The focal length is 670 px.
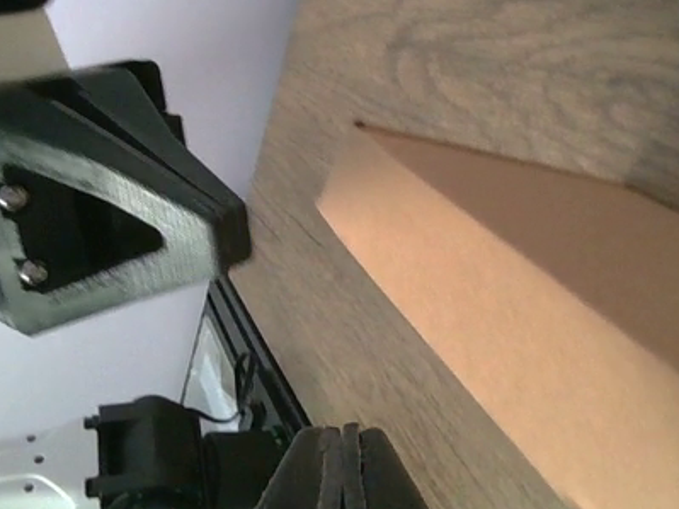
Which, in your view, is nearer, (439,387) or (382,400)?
(439,387)

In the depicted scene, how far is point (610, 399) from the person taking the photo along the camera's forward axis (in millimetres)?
114

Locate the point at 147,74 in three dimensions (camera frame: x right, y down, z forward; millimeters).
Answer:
(-65, -61, 220)

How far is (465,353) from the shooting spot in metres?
0.146

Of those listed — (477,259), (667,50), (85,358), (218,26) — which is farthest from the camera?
(85,358)

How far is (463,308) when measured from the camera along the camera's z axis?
149 millimetres

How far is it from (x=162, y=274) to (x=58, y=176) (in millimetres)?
35

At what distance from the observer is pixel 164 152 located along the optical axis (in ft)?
0.517

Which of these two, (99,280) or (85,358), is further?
(85,358)

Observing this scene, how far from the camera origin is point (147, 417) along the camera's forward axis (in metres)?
0.473

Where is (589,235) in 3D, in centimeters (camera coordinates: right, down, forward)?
(6.5, -0.5, 17.3)

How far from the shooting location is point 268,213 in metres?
0.641

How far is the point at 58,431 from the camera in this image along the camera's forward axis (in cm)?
45.6

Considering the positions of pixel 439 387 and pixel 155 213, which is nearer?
pixel 155 213

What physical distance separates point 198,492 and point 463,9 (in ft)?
1.201

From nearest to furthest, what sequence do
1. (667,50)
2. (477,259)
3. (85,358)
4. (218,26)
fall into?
(477,259) → (667,50) → (218,26) → (85,358)

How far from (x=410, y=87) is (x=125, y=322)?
49.6 centimetres

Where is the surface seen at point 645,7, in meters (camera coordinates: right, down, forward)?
(0.129, -0.104, 0.275)

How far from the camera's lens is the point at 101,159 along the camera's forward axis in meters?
0.151

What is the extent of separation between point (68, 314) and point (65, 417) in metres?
0.705

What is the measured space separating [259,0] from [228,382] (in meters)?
0.393

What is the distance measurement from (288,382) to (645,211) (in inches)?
14.98

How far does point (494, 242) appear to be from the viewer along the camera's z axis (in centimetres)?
14.5
